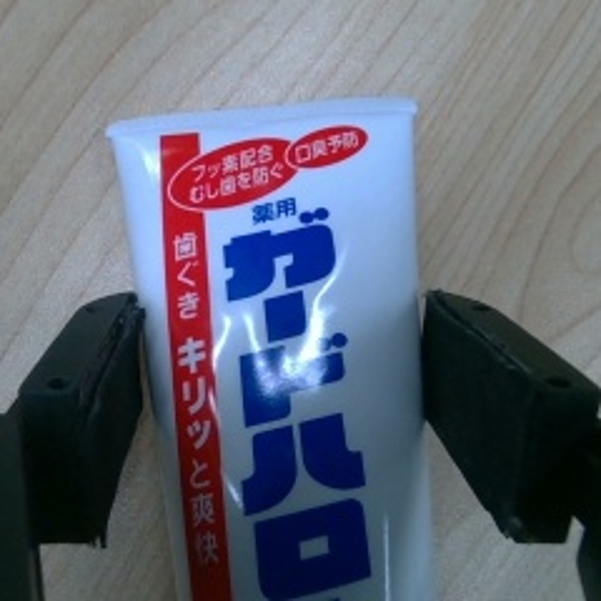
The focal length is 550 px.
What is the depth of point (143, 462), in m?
0.114
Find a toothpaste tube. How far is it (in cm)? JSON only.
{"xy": [269, 191], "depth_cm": 10.0}
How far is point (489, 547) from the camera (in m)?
0.111
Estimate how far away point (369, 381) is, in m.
0.092
